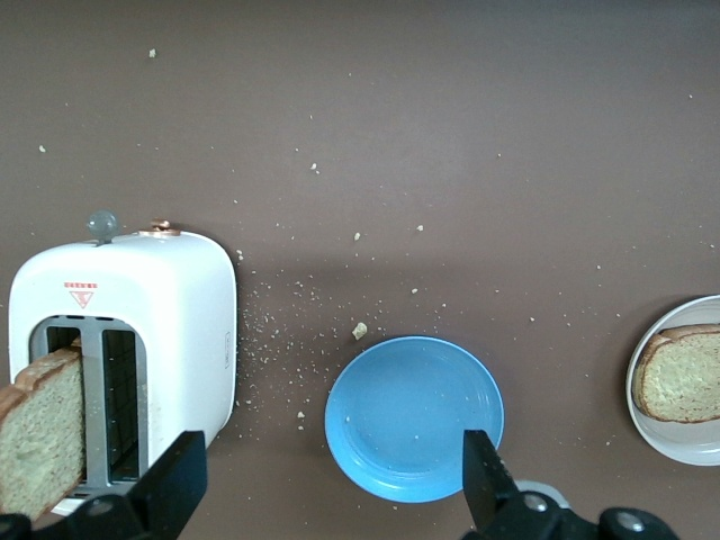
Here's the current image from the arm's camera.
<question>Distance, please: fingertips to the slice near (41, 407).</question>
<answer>25.1 centimetres.</answer>
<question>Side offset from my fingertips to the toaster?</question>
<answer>15.0 centimetres left.</answer>
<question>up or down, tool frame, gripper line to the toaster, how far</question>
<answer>3.2 centimetres up.</answer>
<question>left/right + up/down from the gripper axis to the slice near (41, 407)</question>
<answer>21.1 centimetres left and 4.1 centimetres down.</answer>
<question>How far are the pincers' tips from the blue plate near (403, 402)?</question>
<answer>34.8 centimetres.</answer>
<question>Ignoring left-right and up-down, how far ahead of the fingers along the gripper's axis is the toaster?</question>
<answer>15.8 centimetres.</answer>
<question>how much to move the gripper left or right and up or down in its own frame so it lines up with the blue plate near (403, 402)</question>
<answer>5.5 centimetres right and 11.2 centimetres down.</answer>
